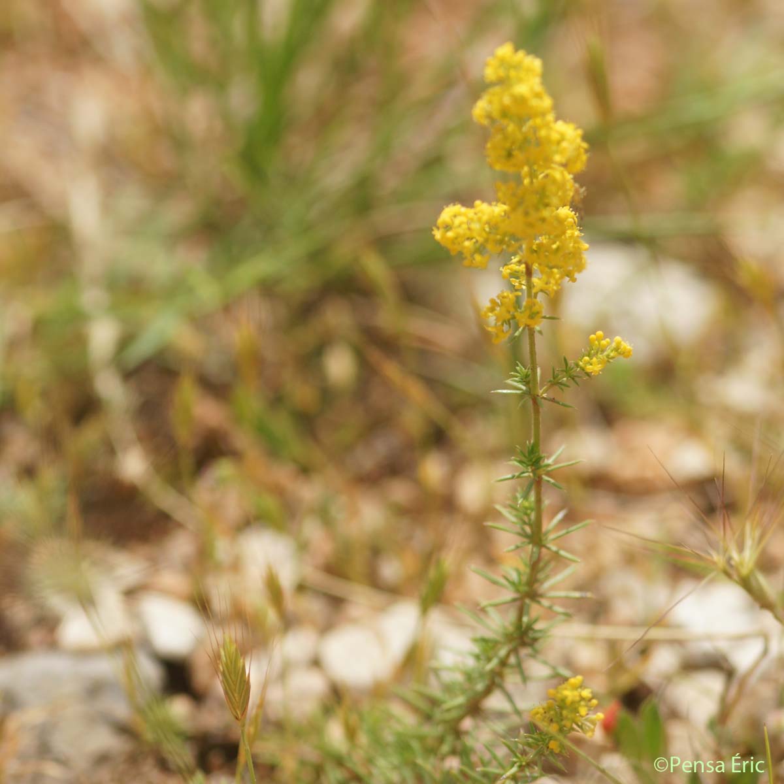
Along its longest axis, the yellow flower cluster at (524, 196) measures 5cm.
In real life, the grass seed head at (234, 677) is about 2cm long.
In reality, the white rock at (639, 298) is 4cm wide.
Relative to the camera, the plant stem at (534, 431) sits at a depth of 25cm.
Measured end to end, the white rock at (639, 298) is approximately 6cm.
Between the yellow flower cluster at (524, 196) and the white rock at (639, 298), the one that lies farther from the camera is the white rock.
